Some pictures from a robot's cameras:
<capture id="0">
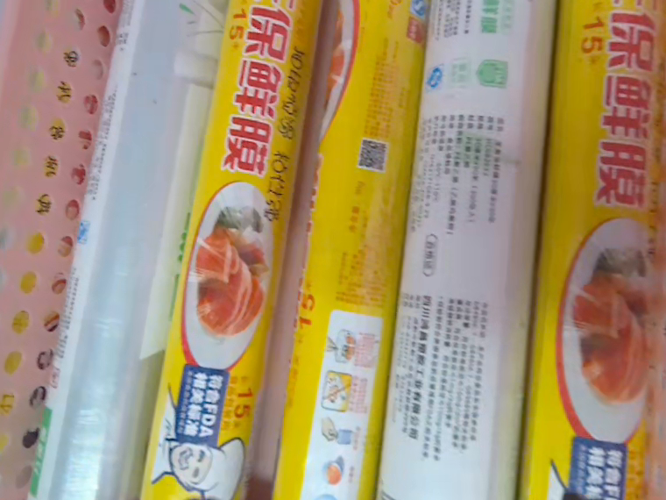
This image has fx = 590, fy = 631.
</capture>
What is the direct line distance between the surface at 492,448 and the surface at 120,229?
Taking depth into account, the surface at 492,448 and the surface at 120,229 are 16.5 cm apart.
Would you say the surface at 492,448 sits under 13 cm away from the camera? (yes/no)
No.
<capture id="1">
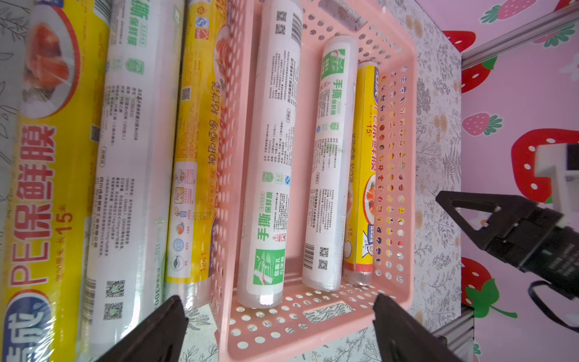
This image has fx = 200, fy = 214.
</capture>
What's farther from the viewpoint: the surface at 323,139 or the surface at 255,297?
Out of the surface at 323,139 and the surface at 255,297, the one further from the camera is the surface at 323,139.
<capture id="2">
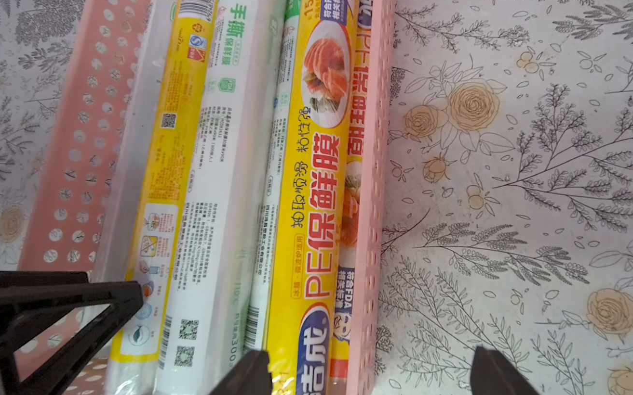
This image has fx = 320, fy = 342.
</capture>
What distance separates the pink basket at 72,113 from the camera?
The depth at the pink basket at 72,113 is 30.6 cm.
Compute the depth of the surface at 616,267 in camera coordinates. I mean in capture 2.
In camera coordinates, the surface at 616,267 has a depth of 18.4 cm.
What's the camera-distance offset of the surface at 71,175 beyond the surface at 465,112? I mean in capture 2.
The difference in camera distance, the surface at 71,175 minus the surface at 465,112, is 7.0 cm.
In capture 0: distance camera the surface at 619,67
The range from the camera to the surface at 619,67 is 19.5 cm.
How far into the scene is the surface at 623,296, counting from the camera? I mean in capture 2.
The range from the camera to the surface at 623,296 is 18.0 cm.
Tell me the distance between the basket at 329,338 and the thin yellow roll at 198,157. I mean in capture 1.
The distance from the basket at 329,338 to the thin yellow roll at 198,157 is 19.1 cm.
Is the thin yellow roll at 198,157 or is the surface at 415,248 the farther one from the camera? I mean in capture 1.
For the thin yellow roll at 198,157 versus the surface at 415,248, the deeper object is the surface at 415,248.
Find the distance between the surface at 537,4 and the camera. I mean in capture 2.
Seen from the camera, the surface at 537,4 lies at a depth of 23.2 cm.
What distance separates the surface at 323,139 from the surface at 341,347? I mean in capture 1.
As the crow flies, the surface at 323,139 to the surface at 341,347 is 29.0 cm.
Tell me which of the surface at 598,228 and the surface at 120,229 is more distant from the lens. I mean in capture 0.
Of the surface at 598,228 and the surface at 120,229, the one with the larger depth is the surface at 120,229.
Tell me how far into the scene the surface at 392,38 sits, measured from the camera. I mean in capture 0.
Seen from the camera, the surface at 392,38 lies at a depth of 22.5 cm.
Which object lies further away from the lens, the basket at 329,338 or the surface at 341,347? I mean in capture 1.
Comparing how far the basket at 329,338 and the surface at 341,347 are from the camera, the farther is the surface at 341,347.
